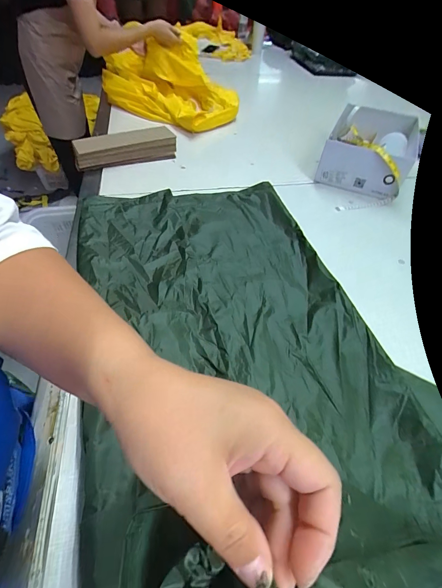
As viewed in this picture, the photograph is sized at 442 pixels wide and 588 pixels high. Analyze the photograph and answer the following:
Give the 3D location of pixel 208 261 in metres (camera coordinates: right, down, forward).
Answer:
(-0.027, -0.069, 0.625)

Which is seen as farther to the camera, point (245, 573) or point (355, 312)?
point (355, 312)

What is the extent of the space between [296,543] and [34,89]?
1.616 meters

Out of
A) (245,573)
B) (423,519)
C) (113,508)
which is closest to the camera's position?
(245,573)

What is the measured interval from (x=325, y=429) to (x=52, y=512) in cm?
35.6

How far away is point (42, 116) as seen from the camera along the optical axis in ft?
4.198

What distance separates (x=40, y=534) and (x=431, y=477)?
0.471m

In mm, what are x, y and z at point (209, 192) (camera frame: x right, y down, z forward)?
(-32, -300, 855)

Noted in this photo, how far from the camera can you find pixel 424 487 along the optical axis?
370 mm

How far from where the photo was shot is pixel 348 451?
394mm

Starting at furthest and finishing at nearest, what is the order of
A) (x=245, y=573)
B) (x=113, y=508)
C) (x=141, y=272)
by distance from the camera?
1. (x=141, y=272)
2. (x=113, y=508)
3. (x=245, y=573)

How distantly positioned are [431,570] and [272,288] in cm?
42.2

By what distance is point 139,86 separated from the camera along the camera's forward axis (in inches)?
43.85

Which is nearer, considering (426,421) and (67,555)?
(67,555)

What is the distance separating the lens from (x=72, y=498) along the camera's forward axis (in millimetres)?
345

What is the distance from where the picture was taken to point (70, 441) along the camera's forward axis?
1.253ft

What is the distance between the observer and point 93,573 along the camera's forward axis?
27.4 cm

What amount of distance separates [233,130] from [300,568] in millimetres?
1344

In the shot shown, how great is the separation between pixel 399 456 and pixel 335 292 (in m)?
0.279

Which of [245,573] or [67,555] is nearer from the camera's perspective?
[245,573]

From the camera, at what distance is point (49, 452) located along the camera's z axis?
37.6cm

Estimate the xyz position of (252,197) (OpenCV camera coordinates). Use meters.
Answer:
(0.087, -0.272, 0.819)

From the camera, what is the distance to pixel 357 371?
462 mm
